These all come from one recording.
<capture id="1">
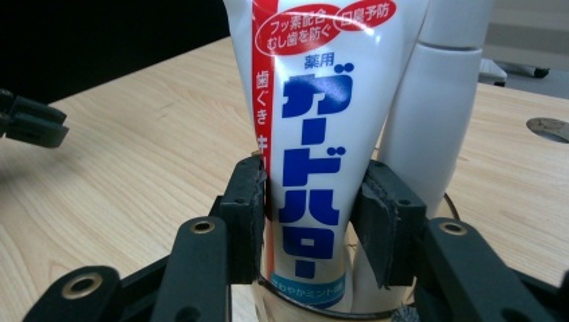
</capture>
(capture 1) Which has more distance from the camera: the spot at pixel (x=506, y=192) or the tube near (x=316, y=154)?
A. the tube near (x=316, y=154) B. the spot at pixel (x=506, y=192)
B

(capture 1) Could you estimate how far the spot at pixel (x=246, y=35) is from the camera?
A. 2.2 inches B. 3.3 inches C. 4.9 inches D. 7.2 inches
B

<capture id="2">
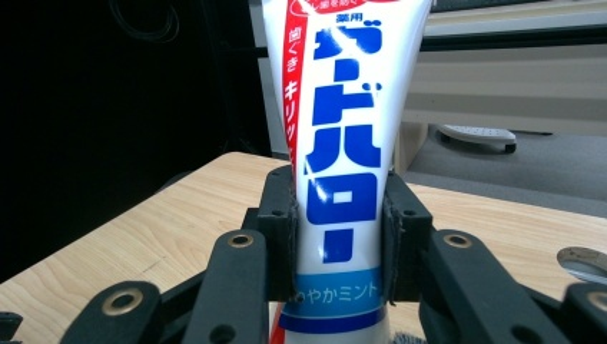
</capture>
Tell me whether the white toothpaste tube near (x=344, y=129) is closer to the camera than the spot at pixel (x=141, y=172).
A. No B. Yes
B

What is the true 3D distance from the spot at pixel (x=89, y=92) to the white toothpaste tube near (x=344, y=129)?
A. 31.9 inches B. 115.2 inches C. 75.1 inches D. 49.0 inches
D

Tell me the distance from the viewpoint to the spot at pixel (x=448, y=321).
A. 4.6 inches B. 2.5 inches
B

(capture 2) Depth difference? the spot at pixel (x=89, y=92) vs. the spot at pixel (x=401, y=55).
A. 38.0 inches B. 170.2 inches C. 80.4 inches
A

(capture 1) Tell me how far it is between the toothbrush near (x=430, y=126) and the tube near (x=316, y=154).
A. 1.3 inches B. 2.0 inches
A

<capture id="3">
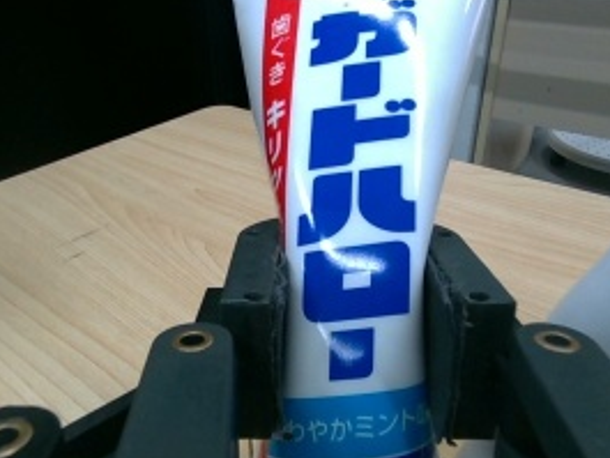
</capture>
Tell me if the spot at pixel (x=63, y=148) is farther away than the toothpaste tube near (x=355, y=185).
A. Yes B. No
A

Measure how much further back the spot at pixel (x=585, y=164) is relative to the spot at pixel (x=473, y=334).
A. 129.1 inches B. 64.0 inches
B

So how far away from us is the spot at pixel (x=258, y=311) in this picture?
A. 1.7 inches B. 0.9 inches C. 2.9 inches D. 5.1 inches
C

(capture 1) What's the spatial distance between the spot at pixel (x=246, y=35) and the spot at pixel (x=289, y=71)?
0.7 inches.

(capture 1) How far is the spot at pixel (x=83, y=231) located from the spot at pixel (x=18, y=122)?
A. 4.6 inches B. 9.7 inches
A

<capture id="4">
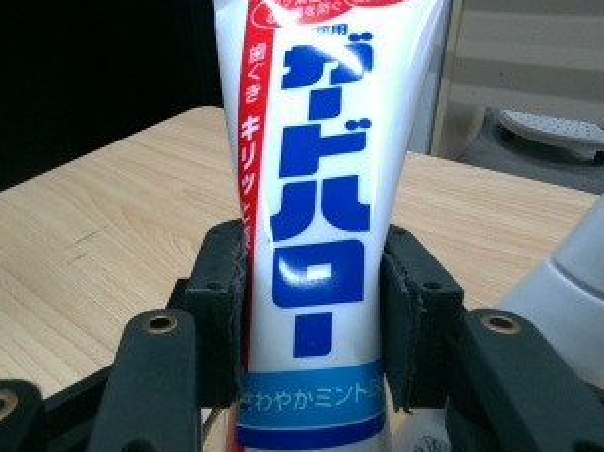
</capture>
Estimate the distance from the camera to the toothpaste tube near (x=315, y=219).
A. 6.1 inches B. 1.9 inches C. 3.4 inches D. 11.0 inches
C

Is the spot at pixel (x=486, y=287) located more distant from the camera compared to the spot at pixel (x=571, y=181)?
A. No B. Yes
A

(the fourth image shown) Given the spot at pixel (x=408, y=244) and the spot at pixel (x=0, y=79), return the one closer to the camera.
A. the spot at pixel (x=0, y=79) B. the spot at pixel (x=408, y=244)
B

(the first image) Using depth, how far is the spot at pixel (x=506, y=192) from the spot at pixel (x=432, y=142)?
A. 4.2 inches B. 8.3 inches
B

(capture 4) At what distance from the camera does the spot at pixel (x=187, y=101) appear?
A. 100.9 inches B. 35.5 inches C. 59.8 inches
C

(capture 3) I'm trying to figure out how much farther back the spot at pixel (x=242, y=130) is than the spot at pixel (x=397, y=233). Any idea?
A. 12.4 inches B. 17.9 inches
B

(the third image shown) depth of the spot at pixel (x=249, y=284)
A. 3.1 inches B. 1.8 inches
A

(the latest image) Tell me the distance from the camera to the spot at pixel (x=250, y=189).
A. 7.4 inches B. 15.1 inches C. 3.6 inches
C

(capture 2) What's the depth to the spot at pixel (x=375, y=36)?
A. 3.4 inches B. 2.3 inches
A

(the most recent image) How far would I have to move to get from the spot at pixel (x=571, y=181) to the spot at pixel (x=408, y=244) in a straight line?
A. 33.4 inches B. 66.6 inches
B

